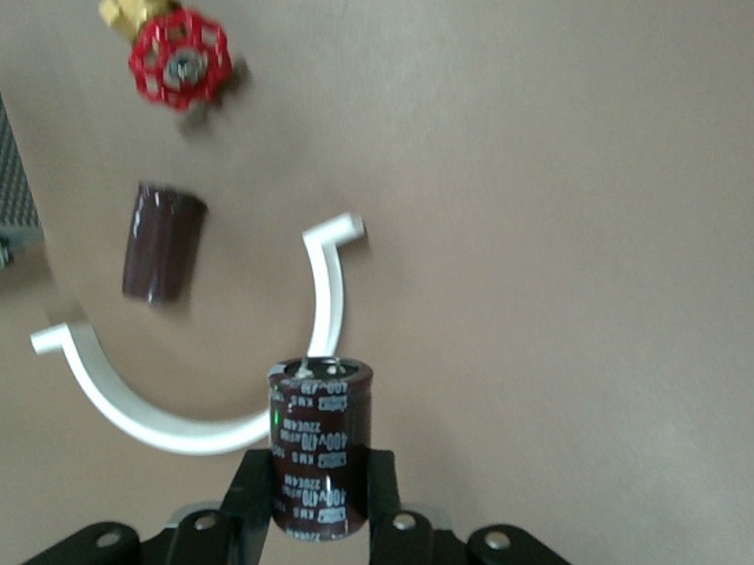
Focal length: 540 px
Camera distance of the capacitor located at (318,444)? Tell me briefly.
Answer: I'd say 146 millimetres.
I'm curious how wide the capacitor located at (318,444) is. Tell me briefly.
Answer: Close to 28 millimetres.
